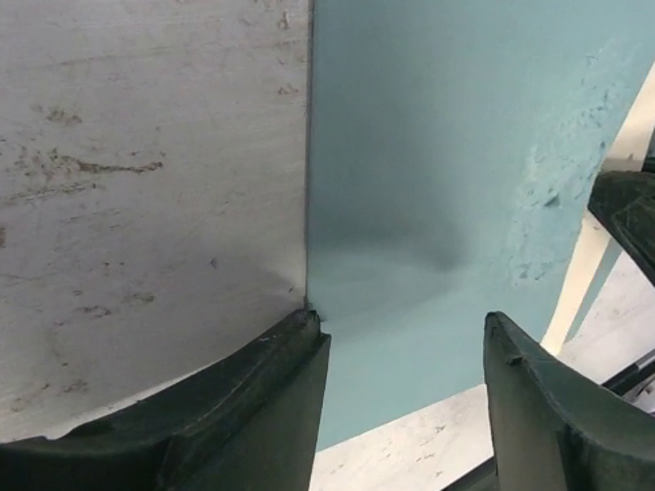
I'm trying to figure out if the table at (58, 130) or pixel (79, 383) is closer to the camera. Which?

table at (58, 130)

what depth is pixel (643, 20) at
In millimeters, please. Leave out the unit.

140

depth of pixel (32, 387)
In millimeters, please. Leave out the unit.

120

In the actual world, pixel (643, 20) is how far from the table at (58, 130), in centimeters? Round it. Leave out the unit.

14

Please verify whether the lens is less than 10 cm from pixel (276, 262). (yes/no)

No

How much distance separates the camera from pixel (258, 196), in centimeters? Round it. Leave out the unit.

12

